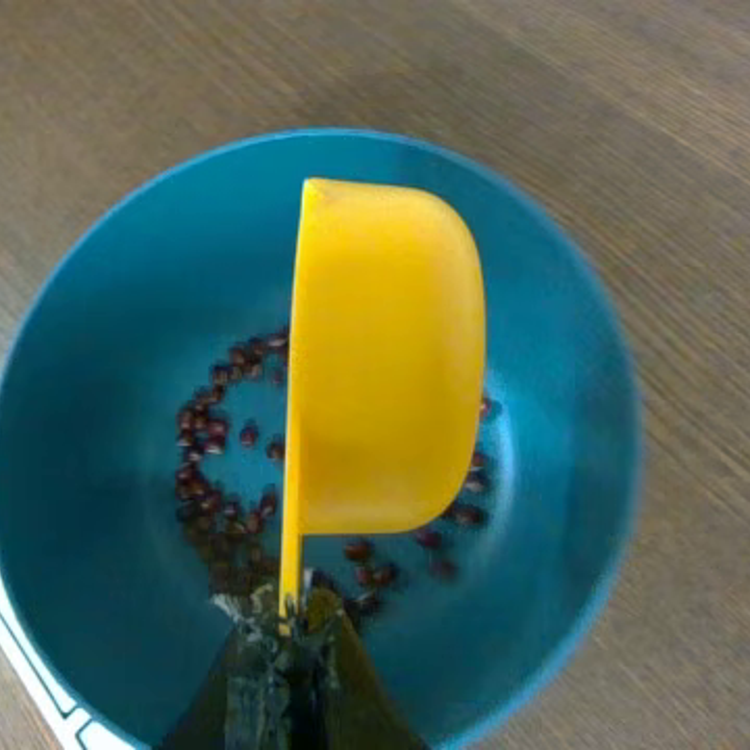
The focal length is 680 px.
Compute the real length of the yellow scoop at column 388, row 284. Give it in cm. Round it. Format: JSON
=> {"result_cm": 6}
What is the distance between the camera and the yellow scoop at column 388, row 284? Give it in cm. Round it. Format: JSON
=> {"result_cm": 11}
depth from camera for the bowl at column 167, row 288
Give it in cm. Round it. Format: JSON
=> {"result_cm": 23}
